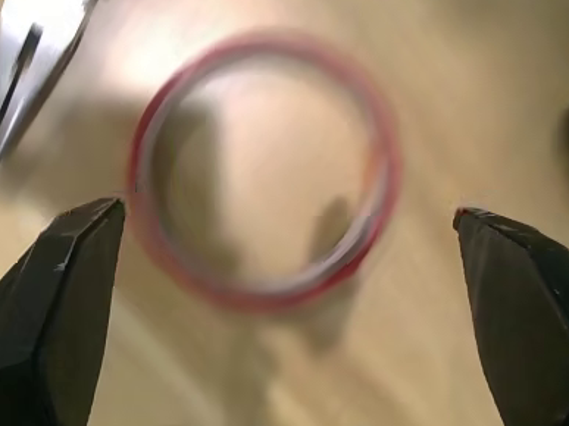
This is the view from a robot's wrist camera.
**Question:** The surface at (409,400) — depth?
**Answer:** 22.0cm

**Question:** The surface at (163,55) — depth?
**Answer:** 18.1cm

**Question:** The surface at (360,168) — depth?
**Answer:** 20.1cm

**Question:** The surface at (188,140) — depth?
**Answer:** 18.7cm

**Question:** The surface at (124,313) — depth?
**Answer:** 19.1cm

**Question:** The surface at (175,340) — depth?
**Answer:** 19.6cm

